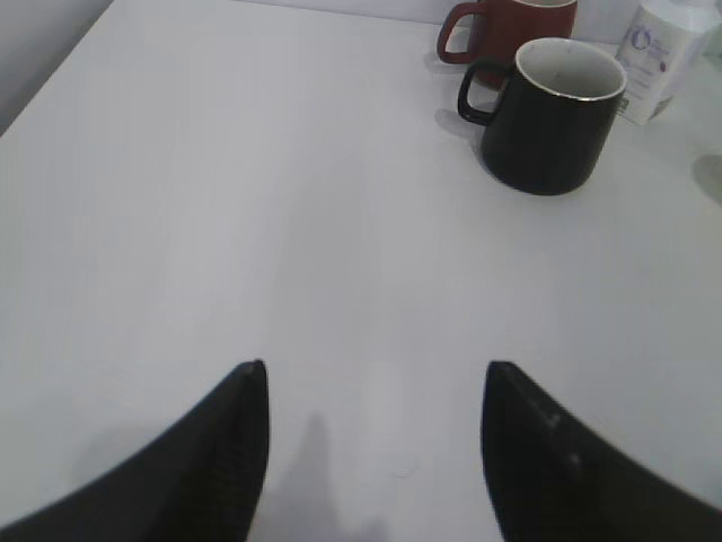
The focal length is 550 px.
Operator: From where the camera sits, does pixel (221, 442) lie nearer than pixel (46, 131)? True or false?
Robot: true
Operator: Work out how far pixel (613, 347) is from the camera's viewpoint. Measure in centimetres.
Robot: 34.6 centimetres
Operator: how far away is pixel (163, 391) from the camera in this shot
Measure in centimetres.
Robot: 30.3 centimetres
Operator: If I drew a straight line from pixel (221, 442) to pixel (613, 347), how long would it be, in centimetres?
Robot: 31.5 centimetres
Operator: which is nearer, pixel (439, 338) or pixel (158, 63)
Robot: pixel (439, 338)
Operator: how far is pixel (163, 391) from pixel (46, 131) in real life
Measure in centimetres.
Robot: 25.3 centimetres
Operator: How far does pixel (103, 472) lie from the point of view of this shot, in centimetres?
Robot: 27.3 centimetres
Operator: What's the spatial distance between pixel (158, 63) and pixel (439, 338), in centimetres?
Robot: 36.4 centimetres
